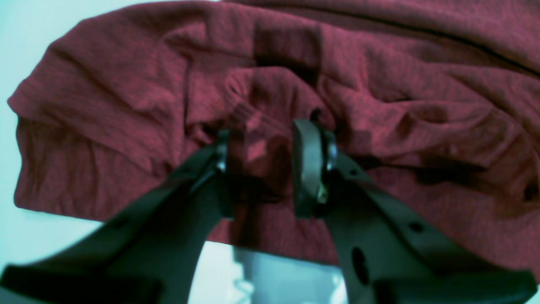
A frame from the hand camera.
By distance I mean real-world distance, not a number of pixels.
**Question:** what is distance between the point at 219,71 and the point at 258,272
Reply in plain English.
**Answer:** Straight-line distance, the point at 219,71 to the point at 258,272: 12.9 cm.

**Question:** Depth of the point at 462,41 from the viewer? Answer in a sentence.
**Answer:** From where the picture was taken, the point at 462,41 is about 11.9 cm away.

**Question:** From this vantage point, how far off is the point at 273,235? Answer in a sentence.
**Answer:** The distance between the lens and the point at 273,235 is 14.5 cm.

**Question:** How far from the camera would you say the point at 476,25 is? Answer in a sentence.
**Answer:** The distance between the lens and the point at 476,25 is 11.5 cm.

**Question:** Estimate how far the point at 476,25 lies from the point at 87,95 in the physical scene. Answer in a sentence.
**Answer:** Taking depth into account, the point at 87,95 and the point at 476,25 are 21.6 cm apart.

